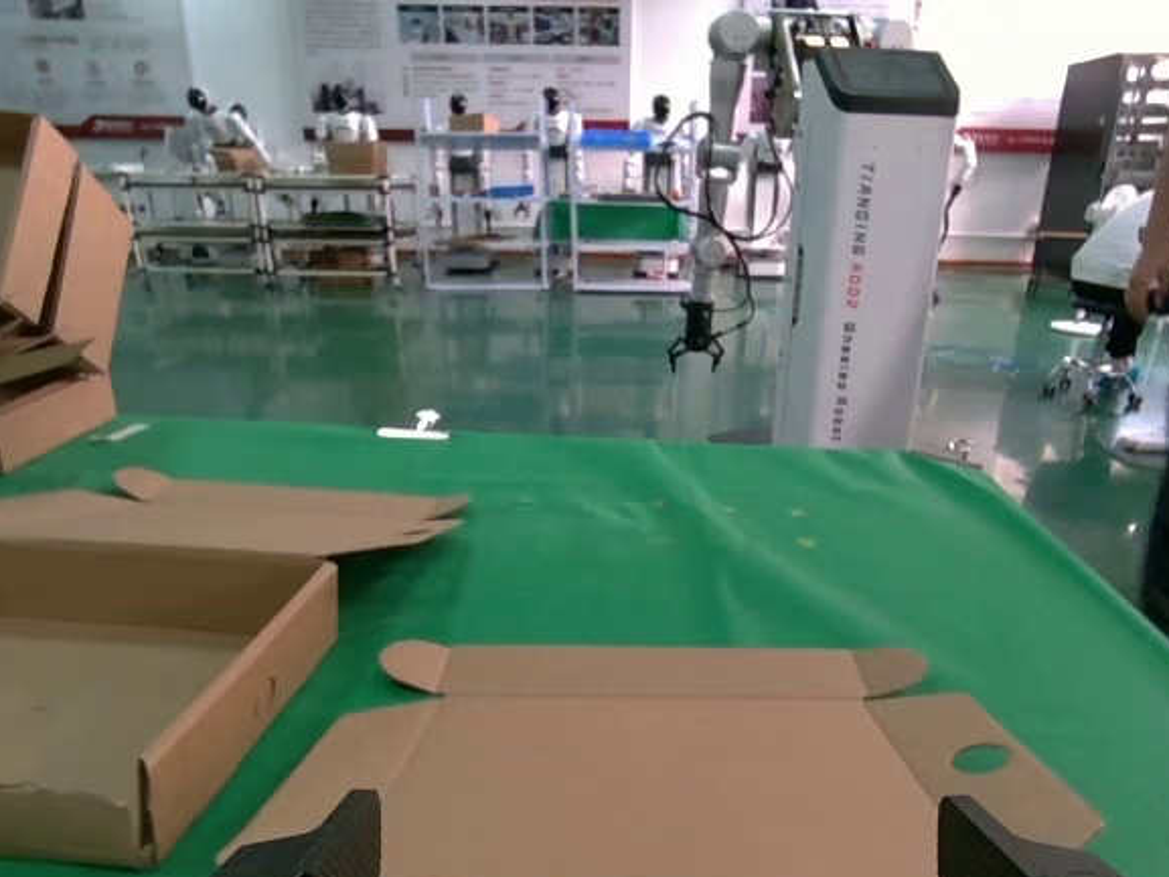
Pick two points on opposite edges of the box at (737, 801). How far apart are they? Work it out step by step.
Real span ~ 33.9 cm
Endpoints: (277, 795), (1087, 806)
Span in the image = sqrt((1087 - 277)**2 + (806 - 795)**2) = 810 px
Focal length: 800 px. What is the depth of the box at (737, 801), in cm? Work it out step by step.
Depth = focal length * real span / span in the image = 800 * 33.9 / 810 = 33.5 cm
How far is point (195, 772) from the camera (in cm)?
34.7
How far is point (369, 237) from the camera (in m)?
5.874
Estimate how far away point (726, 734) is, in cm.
39.7
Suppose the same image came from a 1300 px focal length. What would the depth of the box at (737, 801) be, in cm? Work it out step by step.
Depth = focal length * real span / span in the image = 1300 * 33.9 / 810 = 54.4 cm
